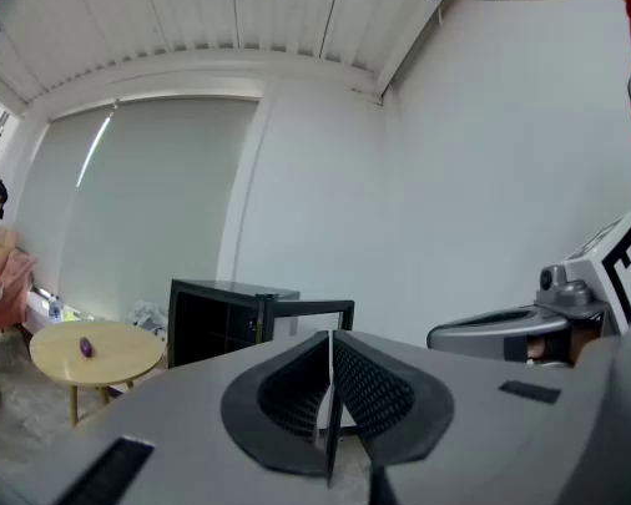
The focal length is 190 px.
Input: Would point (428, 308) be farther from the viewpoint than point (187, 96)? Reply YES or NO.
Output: NO.
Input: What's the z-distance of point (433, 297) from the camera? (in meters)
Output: 0.813 m.
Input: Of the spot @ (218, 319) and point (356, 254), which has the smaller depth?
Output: The spot @ (218, 319).
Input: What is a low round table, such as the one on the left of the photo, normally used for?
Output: Placing items on
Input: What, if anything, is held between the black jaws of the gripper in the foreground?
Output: No object is visibly held between the black jaws of the gripper.
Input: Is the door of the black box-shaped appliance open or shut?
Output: The door of the black box-shaped appliance is open.
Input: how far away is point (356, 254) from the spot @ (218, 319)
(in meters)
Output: 0.816 m.
